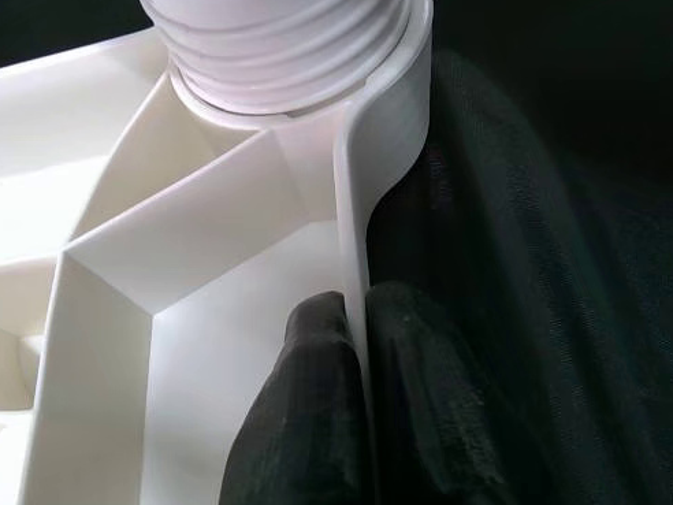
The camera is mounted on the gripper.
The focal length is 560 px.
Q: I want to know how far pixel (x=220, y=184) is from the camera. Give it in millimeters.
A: 118 mm
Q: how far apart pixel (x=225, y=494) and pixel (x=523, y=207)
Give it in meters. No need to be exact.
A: 0.09 m
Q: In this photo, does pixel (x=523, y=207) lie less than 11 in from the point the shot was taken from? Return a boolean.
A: True
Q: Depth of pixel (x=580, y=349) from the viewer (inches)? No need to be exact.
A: 4 in
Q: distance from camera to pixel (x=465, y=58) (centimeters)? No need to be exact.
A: 14 cm
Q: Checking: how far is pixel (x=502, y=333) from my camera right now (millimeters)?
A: 110 mm
